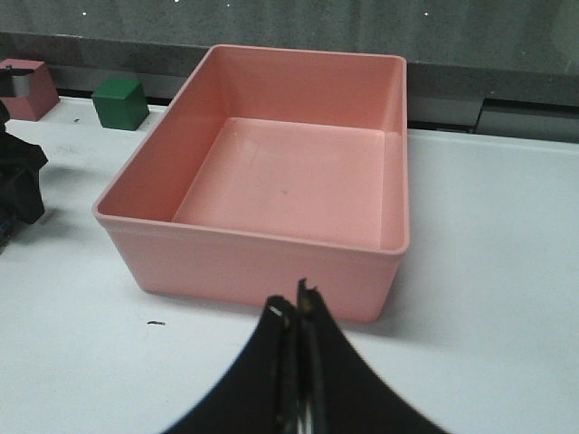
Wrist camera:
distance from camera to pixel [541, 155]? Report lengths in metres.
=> ~0.554 metres
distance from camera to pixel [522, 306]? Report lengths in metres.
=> ~0.398 metres
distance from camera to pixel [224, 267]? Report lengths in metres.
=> ~0.358 metres
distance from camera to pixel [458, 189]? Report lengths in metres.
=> ~0.510 metres
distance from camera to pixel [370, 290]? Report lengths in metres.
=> ~0.347 metres
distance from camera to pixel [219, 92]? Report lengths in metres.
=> ~0.582 metres
